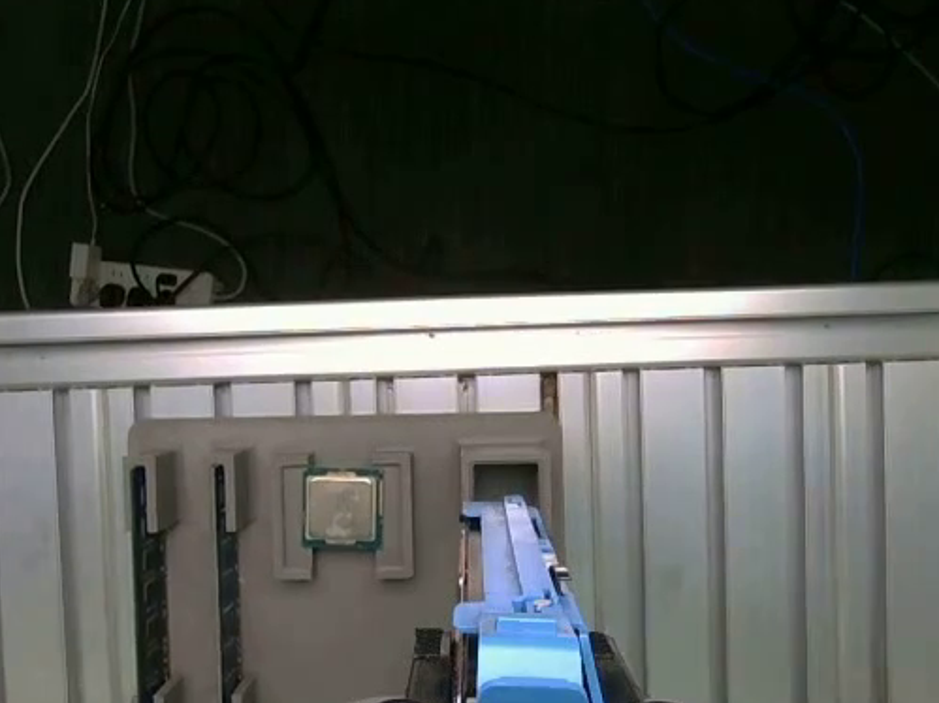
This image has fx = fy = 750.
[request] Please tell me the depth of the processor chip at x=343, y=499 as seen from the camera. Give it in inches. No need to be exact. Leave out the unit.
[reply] 14
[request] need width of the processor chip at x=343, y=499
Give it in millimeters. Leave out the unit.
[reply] 34
